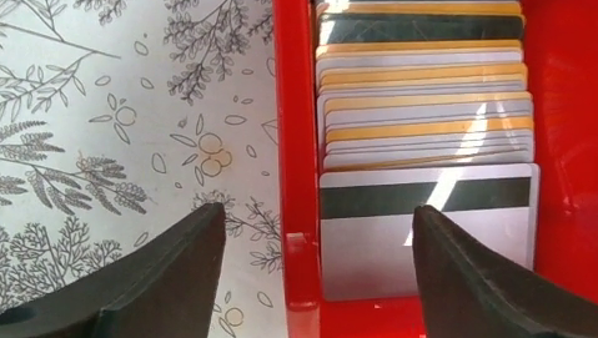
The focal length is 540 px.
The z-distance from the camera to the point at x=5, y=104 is twenty-two centimetres.
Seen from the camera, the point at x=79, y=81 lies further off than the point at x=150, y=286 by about fourteen centimetres.
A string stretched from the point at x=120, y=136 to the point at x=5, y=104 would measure five centimetres.
